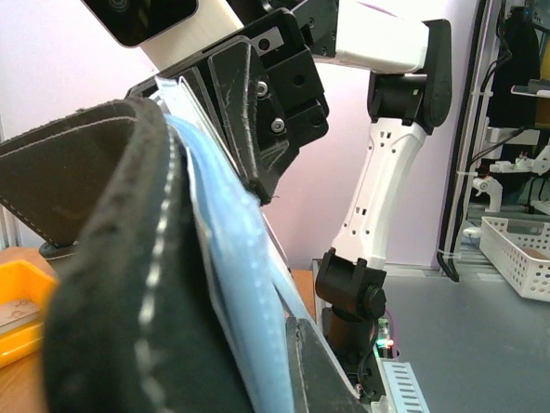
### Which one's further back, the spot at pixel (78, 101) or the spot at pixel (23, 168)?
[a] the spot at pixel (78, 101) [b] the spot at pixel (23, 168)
a

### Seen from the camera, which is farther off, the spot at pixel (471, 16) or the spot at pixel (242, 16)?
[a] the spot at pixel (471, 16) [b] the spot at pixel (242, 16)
a

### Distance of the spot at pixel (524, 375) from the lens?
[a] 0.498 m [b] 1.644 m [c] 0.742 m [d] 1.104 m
a

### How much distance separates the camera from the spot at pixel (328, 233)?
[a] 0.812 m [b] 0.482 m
a

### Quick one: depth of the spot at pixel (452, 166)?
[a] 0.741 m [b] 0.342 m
a

